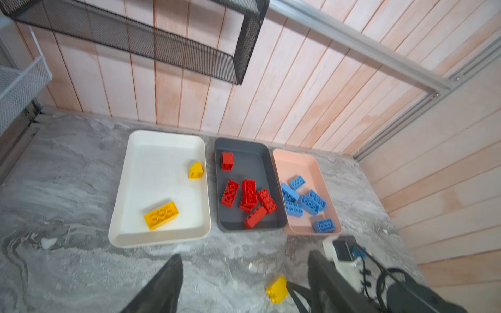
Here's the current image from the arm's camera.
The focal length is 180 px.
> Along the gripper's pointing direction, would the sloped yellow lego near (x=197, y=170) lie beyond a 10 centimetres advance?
Yep
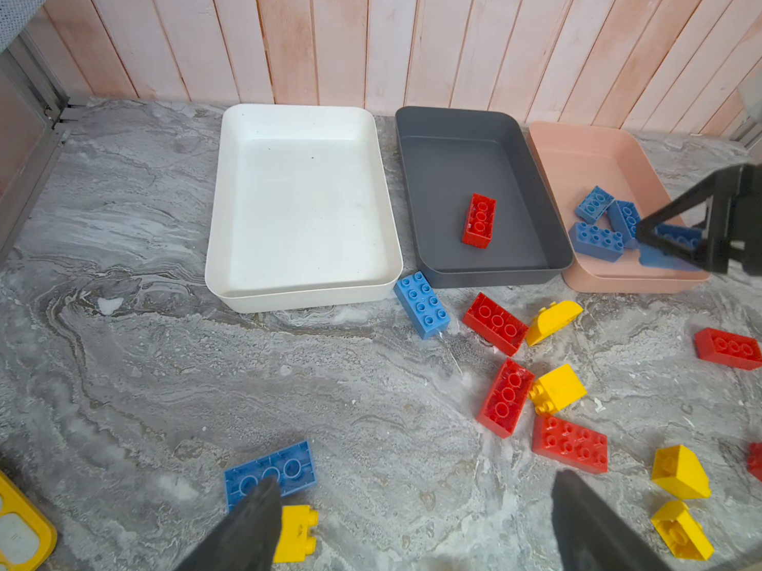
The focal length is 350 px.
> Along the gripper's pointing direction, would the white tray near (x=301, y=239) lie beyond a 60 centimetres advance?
Nope
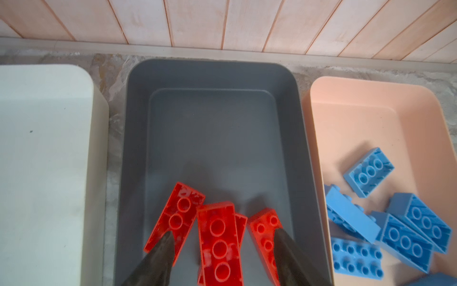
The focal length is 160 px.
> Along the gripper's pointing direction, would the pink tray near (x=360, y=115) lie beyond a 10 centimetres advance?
Yep
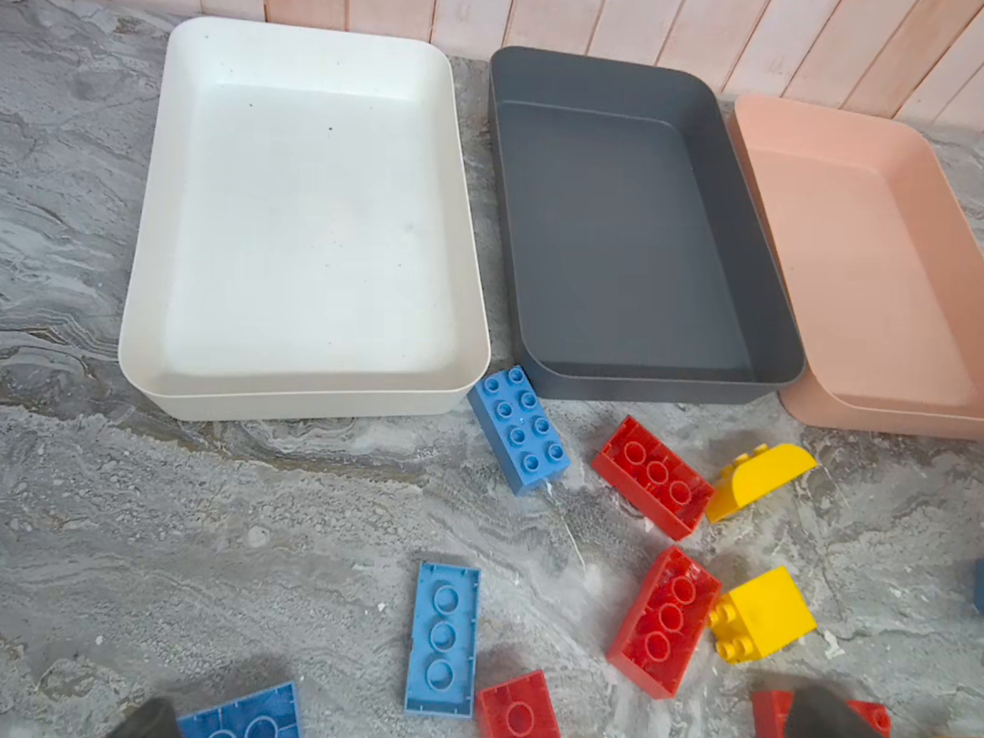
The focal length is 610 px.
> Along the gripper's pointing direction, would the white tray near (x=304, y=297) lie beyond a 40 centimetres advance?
Nope
